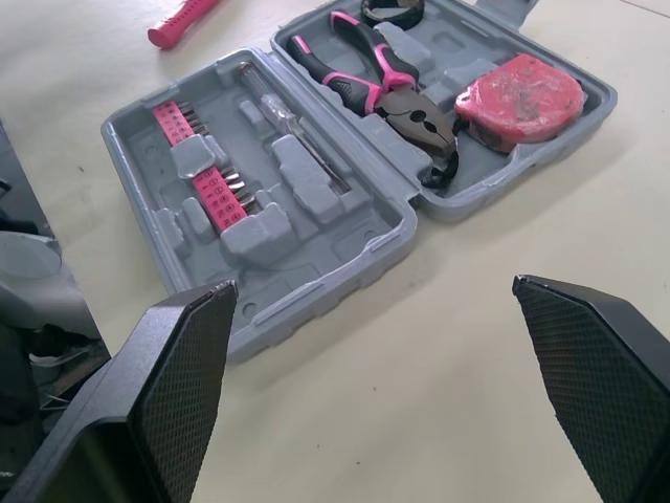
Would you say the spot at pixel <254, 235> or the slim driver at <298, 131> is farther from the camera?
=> The slim driver at <298, 131> is further away.
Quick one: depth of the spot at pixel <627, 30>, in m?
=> About 0.273 m from the camera.
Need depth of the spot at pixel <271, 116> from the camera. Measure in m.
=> I'd say 0.258 m.
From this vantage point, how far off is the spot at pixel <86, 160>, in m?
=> 0.292 m from the camera.
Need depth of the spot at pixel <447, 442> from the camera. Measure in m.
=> 0.169 m from the camera.
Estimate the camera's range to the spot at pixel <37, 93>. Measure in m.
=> Roughly 0.345 m from the viewpoint.
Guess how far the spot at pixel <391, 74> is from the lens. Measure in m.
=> About 0.249 m.
